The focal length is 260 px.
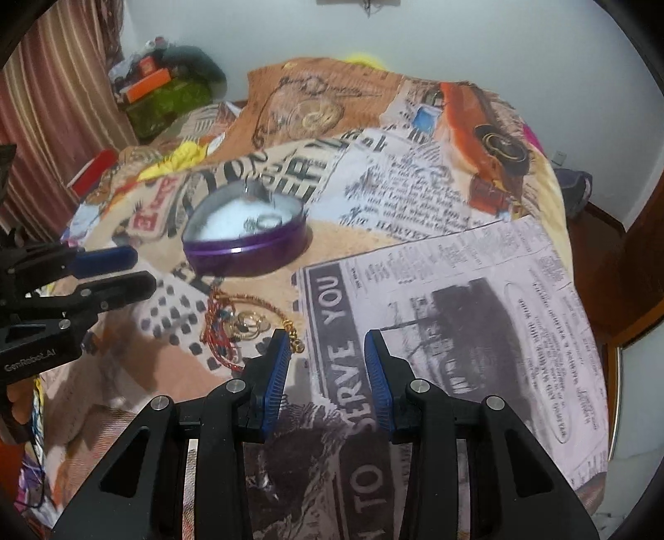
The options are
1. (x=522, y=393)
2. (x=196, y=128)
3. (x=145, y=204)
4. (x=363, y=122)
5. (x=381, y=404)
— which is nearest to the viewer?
(x=381, y=404)

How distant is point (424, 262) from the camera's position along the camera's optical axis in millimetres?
191

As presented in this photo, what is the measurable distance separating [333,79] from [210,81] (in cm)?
135.6

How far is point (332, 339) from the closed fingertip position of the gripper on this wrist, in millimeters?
28

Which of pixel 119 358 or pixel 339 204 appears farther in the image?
pixel 339 204

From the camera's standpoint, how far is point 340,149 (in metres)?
0.273

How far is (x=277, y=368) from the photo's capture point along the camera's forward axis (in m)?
0.092

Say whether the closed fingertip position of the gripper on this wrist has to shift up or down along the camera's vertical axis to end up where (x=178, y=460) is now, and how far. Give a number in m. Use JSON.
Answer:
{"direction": "down", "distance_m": 0.020}

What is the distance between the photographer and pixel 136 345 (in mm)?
144

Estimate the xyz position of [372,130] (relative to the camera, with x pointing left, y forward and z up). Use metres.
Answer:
(-0.074, 0.338, 0.215)

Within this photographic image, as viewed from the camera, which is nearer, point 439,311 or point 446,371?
point 446,371

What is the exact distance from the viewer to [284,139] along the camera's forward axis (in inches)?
19.13

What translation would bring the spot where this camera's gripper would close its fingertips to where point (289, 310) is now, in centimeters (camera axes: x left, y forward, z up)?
(2.4, 4.5, 1.2)

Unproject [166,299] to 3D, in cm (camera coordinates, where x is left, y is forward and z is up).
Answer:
(12.5, 17.7, -2.0)

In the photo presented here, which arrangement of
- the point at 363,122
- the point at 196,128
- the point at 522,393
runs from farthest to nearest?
the point at 196,128, the point at 363,122, the point at 522,393

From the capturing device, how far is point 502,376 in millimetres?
127

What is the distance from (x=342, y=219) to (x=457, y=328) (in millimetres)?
137

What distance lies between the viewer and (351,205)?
23.9 centimetres

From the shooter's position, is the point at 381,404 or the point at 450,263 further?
the point at 450,263

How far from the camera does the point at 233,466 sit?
47 mm

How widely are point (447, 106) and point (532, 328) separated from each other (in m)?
0.609

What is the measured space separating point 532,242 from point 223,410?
11.13 inches

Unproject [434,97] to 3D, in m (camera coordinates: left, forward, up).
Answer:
(-0.294, 0.516, 0.468)

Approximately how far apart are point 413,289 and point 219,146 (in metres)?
0.602

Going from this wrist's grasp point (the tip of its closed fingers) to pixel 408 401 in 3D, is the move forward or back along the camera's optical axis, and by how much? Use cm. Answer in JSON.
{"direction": "back", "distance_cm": 5.6}

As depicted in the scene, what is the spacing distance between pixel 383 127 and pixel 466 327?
34.9 centimetres

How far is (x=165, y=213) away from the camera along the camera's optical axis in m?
0.274
